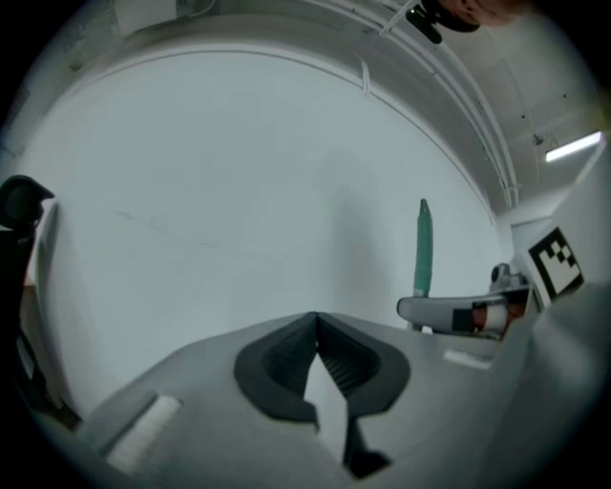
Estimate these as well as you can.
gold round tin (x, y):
gold round tin not found
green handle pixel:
x=423, y=250
